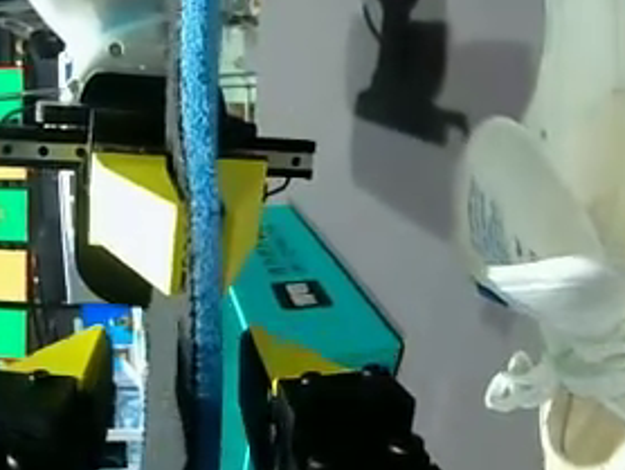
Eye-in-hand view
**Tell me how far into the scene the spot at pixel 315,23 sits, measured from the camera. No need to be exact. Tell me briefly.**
Around 590 millimetres.

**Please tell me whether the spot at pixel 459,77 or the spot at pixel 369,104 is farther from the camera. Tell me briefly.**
The spot at pixel 369,104 sits farther back.

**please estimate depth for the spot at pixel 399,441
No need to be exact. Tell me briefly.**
It's 80 millimetres away.

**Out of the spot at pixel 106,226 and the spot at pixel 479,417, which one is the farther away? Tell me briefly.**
I think the spot at pixel 479,417.

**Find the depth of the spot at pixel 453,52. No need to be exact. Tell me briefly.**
Roughly 344 millimetres.

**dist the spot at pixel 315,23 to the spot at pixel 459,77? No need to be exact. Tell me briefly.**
About 316 millimetres.

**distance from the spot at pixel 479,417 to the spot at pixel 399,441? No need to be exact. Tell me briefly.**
Looks like 297 millimetres.

